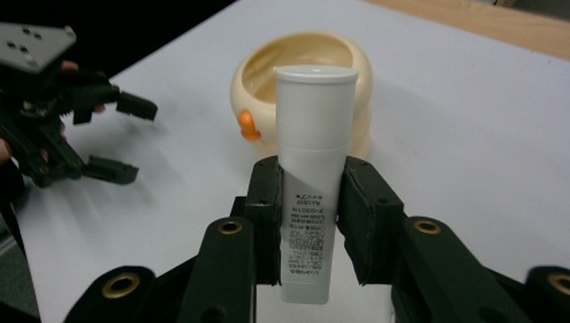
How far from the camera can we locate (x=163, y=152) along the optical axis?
0.32 m

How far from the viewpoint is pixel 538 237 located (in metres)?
0.20

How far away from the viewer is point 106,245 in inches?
10.44

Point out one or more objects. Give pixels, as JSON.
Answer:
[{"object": "white bottle", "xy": [311, 182]}]

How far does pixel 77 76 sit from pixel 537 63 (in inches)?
17.87

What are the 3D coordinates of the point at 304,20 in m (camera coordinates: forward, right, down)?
(0.416, 0.028, -0.200)

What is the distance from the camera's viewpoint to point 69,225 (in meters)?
0.29

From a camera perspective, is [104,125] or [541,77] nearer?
[541,77]

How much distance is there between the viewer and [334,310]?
0.20 m

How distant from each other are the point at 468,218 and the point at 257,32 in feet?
1.16

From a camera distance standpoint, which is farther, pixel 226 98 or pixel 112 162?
pixel 226 98

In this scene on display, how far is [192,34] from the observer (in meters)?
0.46

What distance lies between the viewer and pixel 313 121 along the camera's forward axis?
79 millimetres

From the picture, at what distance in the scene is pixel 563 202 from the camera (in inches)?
8.25

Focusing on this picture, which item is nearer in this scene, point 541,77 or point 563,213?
point 563,213

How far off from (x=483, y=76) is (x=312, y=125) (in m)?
0.30

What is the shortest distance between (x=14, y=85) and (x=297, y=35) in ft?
0.72

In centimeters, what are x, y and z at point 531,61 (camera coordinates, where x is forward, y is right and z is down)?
(28.9, 24.6, -10.0)
